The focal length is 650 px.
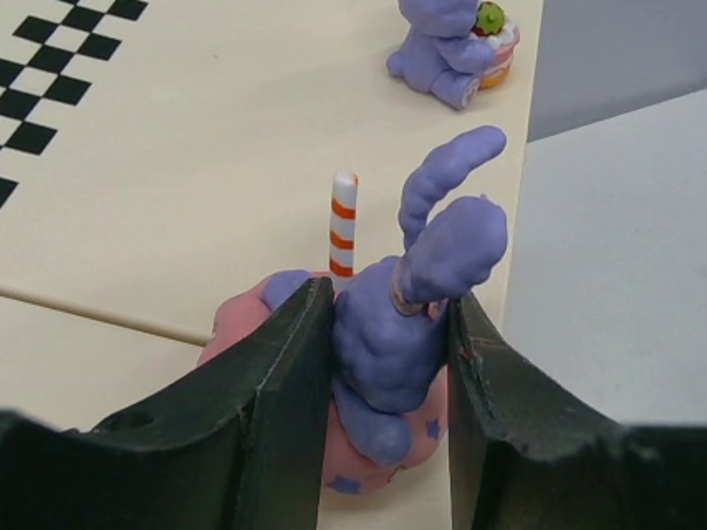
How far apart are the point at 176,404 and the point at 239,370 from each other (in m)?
0.015

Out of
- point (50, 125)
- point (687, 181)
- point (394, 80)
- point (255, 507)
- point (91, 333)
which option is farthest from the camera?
point (687, 181)

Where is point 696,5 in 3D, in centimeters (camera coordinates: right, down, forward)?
(41.8, -31.6, 74.1)

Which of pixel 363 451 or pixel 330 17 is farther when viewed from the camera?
pixel 330 17

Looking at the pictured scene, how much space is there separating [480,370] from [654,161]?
0.836 m

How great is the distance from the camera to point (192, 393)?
87 millimetres

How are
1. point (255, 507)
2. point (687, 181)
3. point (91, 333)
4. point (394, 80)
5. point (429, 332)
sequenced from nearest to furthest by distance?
1. point (255, 507)
2. point (429, 332)
3. point (91, 333)
4. point (394, 80)
5. point (687, 181)

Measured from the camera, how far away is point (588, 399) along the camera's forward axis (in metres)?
0.640

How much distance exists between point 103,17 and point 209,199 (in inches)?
3.91

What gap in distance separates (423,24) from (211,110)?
8.0 cm

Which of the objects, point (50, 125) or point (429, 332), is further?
point (50, 125)

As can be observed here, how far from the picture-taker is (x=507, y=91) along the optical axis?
24.6 centimetres

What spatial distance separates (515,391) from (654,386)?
0.645 metres

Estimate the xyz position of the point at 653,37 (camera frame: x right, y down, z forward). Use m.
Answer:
(0.372, -0.283, 0.763)

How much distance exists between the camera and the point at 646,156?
0.827 metres

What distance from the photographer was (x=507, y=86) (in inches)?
9.75

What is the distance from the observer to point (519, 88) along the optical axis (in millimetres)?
247

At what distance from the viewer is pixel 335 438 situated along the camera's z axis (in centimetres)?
14.3

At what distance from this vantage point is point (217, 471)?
63 millimetres

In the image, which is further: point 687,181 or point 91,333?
point 687,181

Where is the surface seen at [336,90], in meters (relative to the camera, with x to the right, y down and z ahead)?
(-0.006, -0.066, 0.242)

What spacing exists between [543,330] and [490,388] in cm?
62.0

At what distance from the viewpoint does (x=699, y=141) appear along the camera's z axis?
851mm
